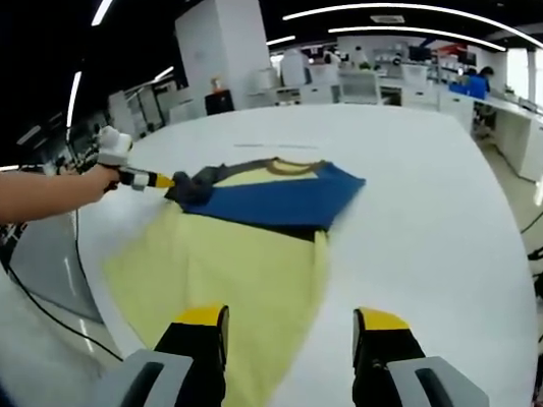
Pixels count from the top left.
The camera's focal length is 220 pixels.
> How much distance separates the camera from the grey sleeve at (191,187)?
40.7 cm
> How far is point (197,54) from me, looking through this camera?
284.8 cm
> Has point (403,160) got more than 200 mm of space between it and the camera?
Yes
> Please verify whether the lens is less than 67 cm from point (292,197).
Yes
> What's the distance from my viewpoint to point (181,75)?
327.3 cm
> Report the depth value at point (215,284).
23.4 cm
